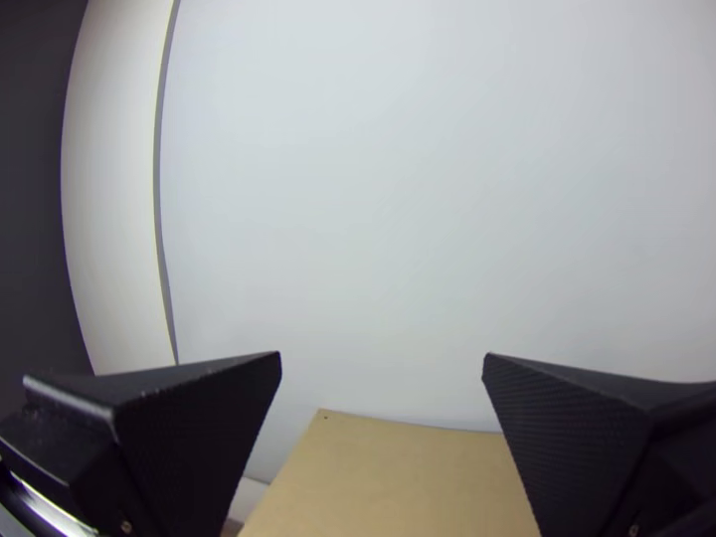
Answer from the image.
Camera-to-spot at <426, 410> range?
about 639 millimeters
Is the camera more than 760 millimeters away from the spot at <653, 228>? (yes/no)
no
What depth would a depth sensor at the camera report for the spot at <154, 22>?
about 597 millimeters
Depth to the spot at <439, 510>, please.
about 421 millimeters
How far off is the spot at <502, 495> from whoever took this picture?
about 432 millimeters
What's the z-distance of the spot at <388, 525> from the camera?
about 400 millimeters
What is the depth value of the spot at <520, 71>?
about 449 millimeters
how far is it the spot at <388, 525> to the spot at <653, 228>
about 666 millimeters
